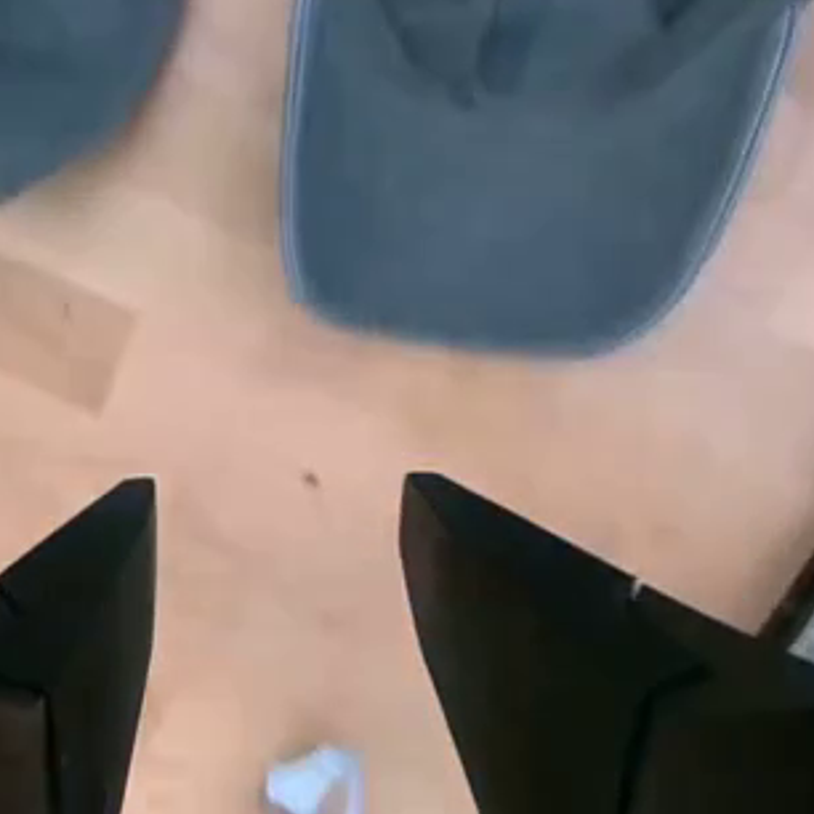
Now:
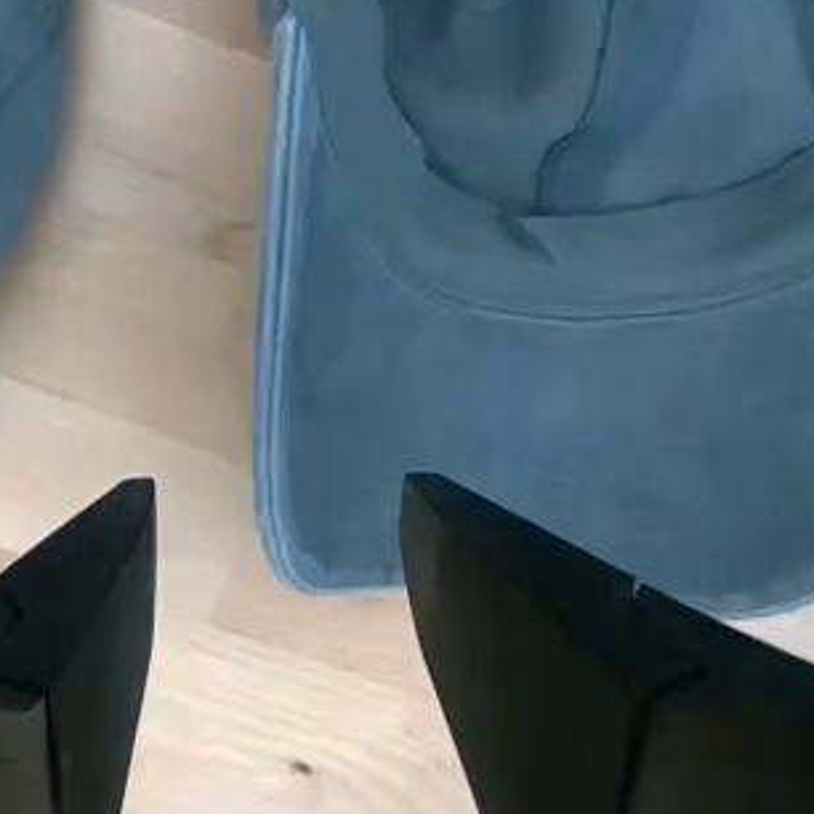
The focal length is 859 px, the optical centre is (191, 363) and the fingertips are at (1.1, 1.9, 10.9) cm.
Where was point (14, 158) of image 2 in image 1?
[149, 40]
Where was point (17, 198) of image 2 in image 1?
[148, 64]
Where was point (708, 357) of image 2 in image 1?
[574, 178]
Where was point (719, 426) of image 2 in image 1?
[579, 225]
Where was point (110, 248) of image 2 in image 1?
[200, 105]
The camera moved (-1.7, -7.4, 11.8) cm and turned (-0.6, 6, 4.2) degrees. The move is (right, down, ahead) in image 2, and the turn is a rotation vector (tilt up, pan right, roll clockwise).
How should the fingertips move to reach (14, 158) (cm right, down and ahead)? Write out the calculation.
Same point in image 1: (149, 40)
Lens distortion: small
Without the rotation = (149, 40) rotated by (0.6, -6, -4.2) degrees = (33, 33)
Parallax in y = 33 − 158 = -125 px
Pixels from centre = 33 − 363 = -330 px
Depth = (focal length × move down − pixels from centre × move ahead) ÷ parallax = (859 × (-7.4) − (-330) × 11.8) ÷ (-125) = (-6356.6 − (-3894)) ÷ (-125) = -2462.6 ÷ (-125) = 19.7 cm
Right of the camera = (x − centre x) × depth ÷ focal length = (14 − 191) × 19.7 ÷ 859 = -4.1 cm
Down from the camera = (y − centre y) × depth ÷ focal length = (158 − 363) × 19.7 ÷ 859 = -4.7 cm
Offset = (right, down, depth) − fingertips = (-4.1, -4.7, 19.7) − (1.1, 1.9, 10.9) = (-5.2, -6.6, 8.8) cm
If I closed now, would that point be between the fingertips? no
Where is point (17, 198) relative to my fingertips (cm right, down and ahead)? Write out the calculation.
Same point in image 1: (148, 64)
Lens distortion: small
Without the rotation = (148, 64) rotated by (0.6, -6, -4.2) degrees = (34, 58)
Parallax in y = 58 − 198 = -140 px
Pixels from centre = 58 − 363 = -305 px
Depth = (focal length × move down − pixels from centre × move ahead) ÷ parallax = (859 × (-7.4) − (-305) × 11.8) ÷ (-140) = (-6356.6 − (-3599)) ÷ (-140) = -2757.6 ÷ (-140) = 19.7 cm
Right of the camera = (x − centre x) × depth ÷ focal length = (17 − 191) × 19.7 ÷ 859 = -4.0 cm
Down from the camera = (y − centre y) × depth ÷ focal length = (198 − 363) × 19.7 ÷ 859 = -3.8 cm
Offset = (right, down, depth) − fingertips = (-4.0, -3.8, 19.7) − (1.1, 1.9, 10.9) = (-5.1, -5.7, 8.8) cm
If I closed now, would that point be between the fingertips? no
